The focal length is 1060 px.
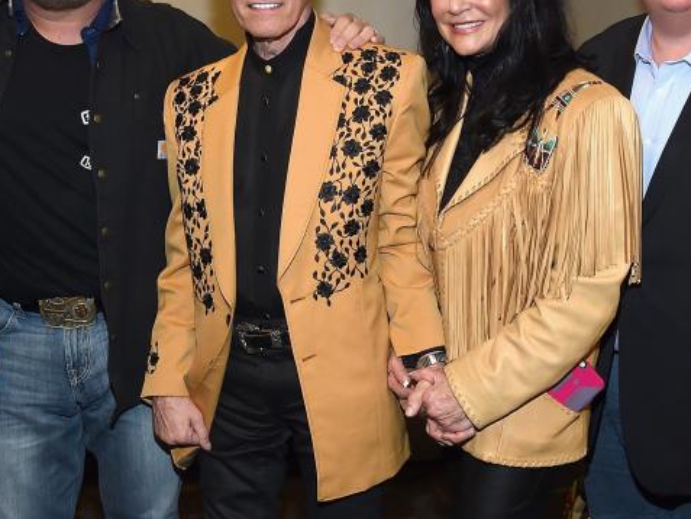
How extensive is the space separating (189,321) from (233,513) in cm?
42

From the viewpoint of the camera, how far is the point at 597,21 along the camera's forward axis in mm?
4214

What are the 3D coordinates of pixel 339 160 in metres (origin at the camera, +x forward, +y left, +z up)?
(2.12, 0.01, 0.20)

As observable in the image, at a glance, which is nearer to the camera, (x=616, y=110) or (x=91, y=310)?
(x=616, y=110)

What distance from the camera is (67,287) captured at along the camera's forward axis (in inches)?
93.5

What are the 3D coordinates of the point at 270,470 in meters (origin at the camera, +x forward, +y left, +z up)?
(2.30, 0.16, -0.45)

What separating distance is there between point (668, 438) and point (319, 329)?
0.77 metres

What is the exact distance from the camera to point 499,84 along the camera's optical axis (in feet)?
7.03

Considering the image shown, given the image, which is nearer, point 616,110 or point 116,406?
point 616,110

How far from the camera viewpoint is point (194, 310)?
2296mm

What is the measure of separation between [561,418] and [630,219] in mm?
426

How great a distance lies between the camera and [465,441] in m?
2.18

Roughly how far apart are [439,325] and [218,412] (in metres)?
0.51

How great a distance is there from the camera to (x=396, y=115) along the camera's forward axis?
2127 millimetres

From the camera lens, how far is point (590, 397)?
2.16m

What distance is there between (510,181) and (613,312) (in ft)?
1.03

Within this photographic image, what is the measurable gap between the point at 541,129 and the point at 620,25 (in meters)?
0.67

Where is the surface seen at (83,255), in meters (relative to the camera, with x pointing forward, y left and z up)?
(2.37, 0.59, 0.01)

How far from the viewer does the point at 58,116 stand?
2.35m

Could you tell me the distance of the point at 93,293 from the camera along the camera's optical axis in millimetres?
2393
